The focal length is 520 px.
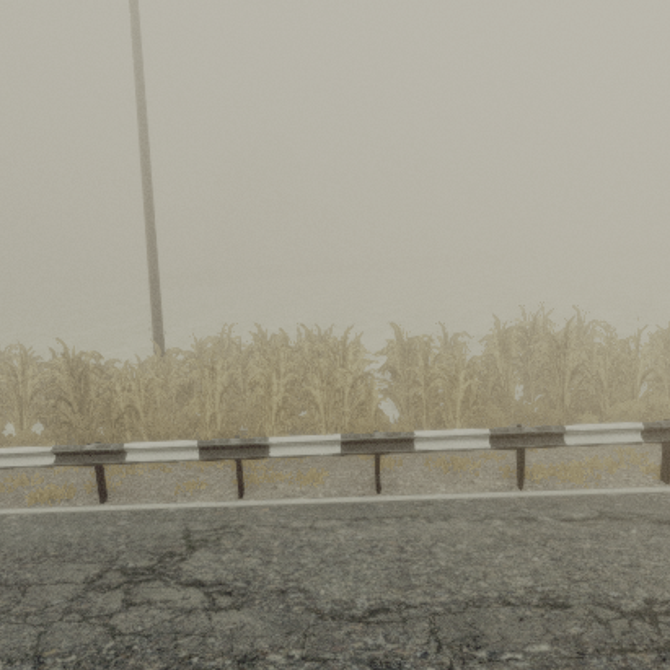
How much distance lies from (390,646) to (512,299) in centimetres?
3320

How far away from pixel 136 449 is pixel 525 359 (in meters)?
8.74

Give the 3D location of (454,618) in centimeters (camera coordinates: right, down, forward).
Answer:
(104, 251, 462)

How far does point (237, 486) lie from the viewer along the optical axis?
795cm

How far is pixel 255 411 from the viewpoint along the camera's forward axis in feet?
34.0

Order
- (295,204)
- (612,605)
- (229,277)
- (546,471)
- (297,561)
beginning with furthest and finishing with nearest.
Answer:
(295,204) > (229,277) > (546,471) > (297,561) > (612,605)

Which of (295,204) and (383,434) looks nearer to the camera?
(383,434)

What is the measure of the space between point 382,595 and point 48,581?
11.5 feet

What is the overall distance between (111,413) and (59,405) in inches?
75.5

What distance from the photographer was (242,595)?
503cm

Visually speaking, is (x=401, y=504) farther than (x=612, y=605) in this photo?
Yes

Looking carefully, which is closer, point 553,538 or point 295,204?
point 553,538

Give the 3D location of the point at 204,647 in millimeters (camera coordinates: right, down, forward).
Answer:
(-1114, 2660, 4358)

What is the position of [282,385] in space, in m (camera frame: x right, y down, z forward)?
(-0.98, 0.94, 9.57)

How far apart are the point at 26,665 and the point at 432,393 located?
710cm

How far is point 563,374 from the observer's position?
10.1 metres

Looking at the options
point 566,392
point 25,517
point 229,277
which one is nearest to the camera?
point 25,517

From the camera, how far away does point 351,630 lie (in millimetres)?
4516
